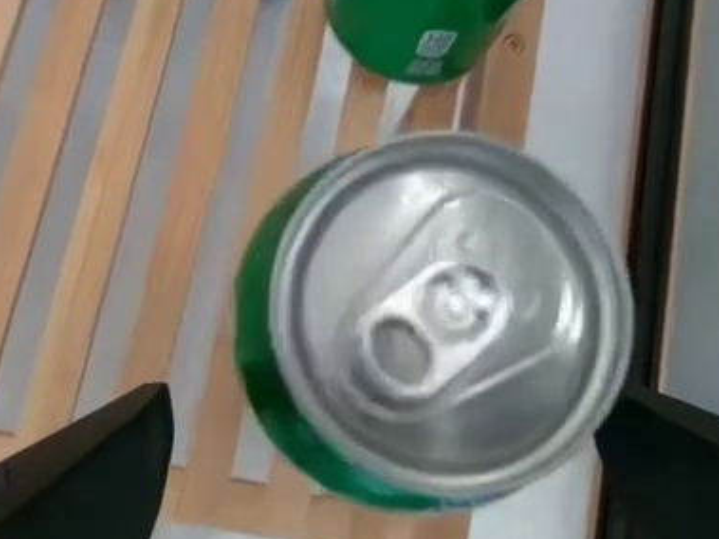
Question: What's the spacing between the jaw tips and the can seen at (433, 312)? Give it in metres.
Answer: 0.031

